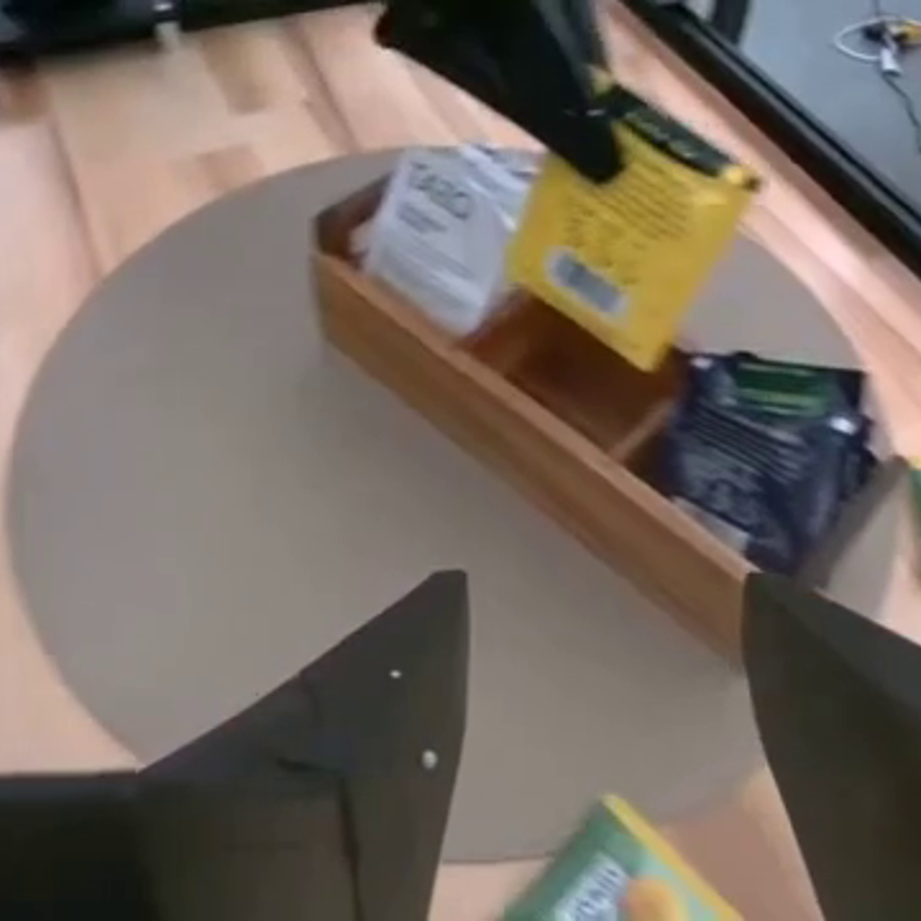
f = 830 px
If a visual-servo error is the yellow tea packet located at (628, 228)'s pixel position minus the white packet located at (448, 228)'s, does the x part of that error point left or right?
Answer: right
Would the horizontal pixel coordinate of the centre be larger than that of the yellow tea packet located at (628, 228)?
Answer: no
